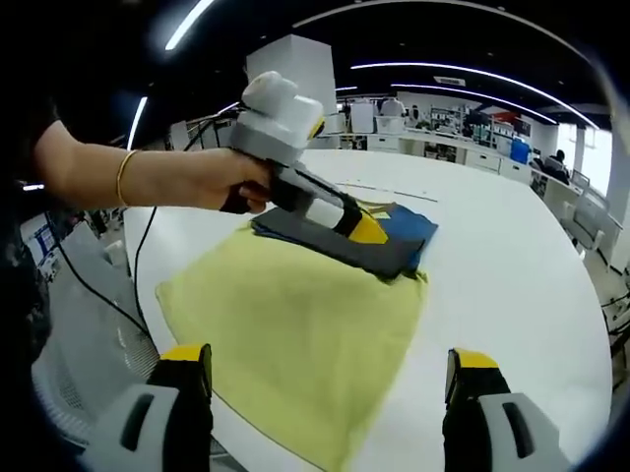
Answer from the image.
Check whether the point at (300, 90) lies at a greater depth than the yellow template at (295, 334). Yes.
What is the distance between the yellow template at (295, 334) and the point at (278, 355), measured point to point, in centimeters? Roughly 2.9 centimeters.
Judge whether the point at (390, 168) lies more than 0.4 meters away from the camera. Yes.
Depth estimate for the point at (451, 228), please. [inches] Roughly 13.5 inches.
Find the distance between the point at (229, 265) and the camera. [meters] Roughly 0.304 meters.
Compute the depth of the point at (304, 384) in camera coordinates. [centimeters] Roughly 15.7 centimeters.
